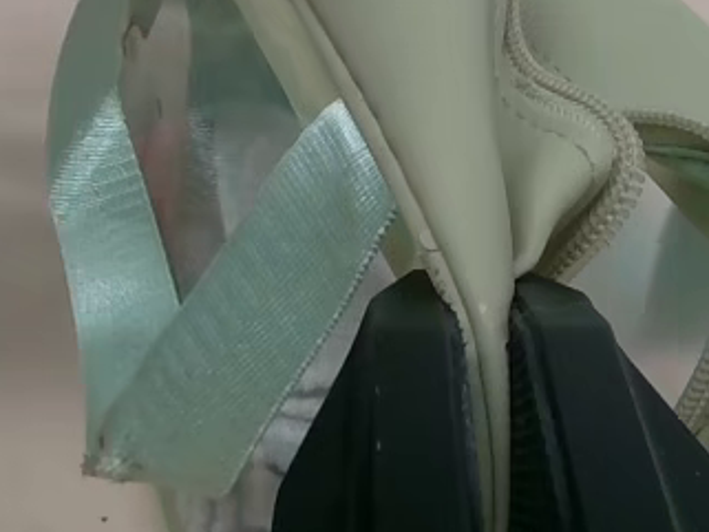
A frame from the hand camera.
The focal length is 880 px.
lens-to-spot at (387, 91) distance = 9.7 cm.
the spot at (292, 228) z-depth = 9.9 cm.
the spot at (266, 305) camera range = 10.0 cm.
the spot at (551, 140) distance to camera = 9.9 cm.
